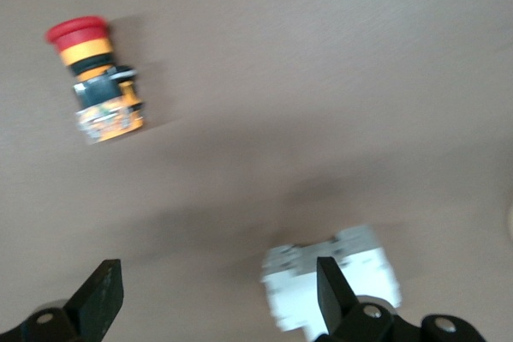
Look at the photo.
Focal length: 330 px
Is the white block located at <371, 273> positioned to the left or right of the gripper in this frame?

right

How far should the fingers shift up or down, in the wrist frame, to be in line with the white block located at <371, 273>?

26 mm down

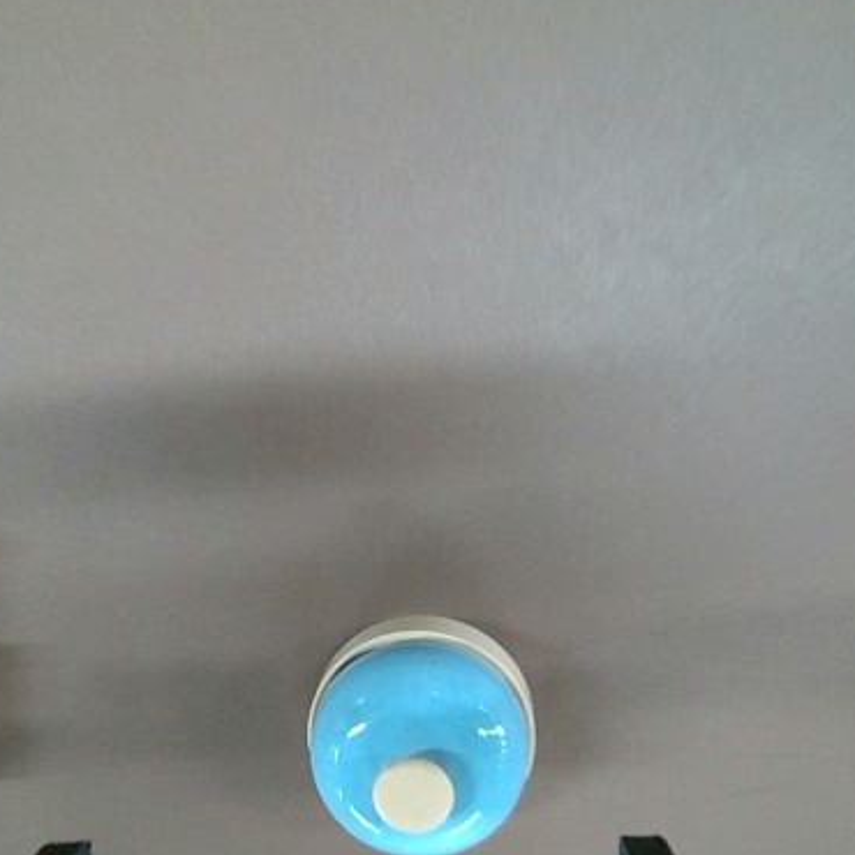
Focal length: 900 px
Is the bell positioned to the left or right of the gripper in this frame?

right

